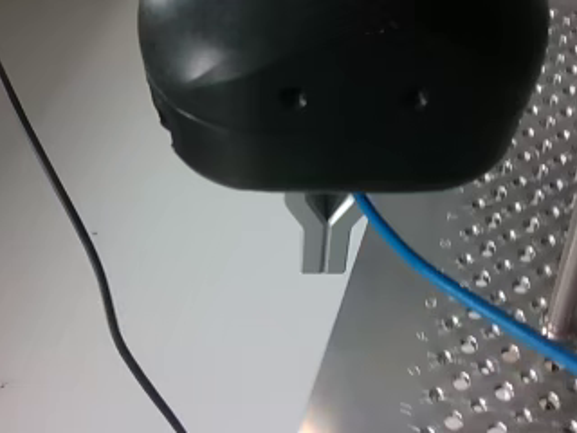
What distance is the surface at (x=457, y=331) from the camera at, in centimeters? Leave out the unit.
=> 28.9
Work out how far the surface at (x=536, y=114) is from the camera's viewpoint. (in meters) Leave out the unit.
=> 0.359
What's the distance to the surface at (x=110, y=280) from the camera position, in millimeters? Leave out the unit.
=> 375
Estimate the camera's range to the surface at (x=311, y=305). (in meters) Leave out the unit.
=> 0.322
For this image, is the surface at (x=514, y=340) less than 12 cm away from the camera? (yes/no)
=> no
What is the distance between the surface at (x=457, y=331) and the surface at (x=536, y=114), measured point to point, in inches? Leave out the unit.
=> 6.3
